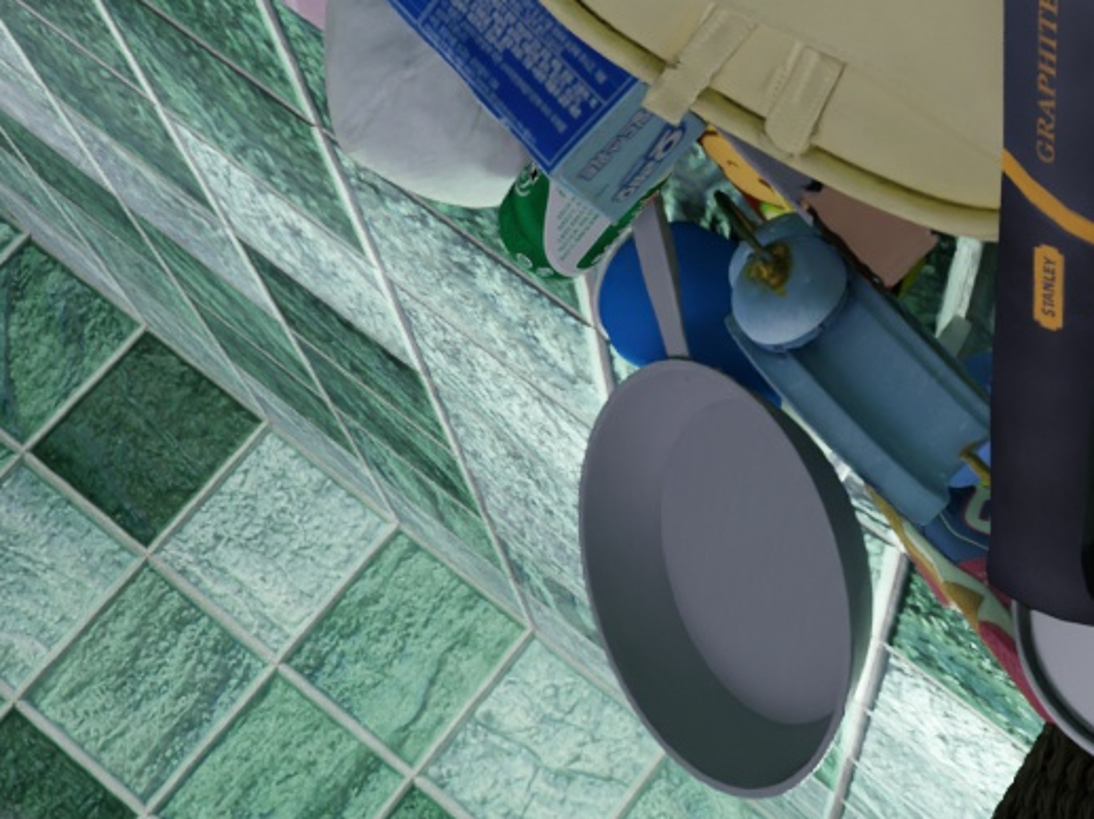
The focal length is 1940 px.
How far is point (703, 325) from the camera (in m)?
0.917
